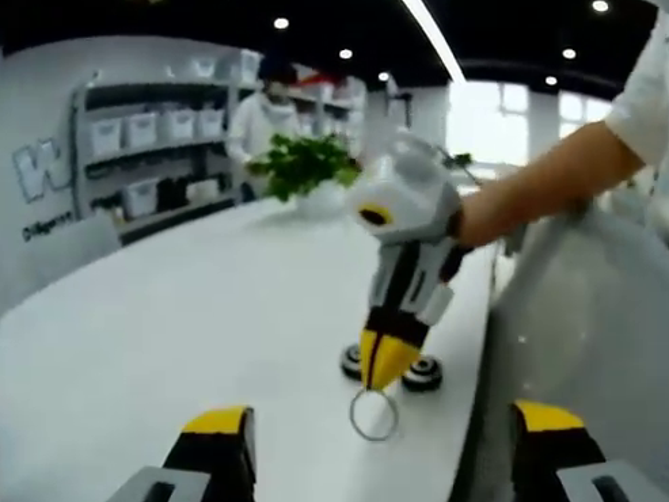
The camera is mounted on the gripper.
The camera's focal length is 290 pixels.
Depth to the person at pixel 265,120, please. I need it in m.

Around 1.538 m.

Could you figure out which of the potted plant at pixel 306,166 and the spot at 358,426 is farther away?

The more distant is the potted plant at pixel 306,166.

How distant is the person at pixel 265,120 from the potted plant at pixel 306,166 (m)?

Roughly 0.863 m in a straight line.

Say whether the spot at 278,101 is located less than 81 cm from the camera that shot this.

No

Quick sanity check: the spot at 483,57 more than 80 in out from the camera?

Yes

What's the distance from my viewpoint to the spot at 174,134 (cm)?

The spot at 174,134 sits about 190.0 cm away.

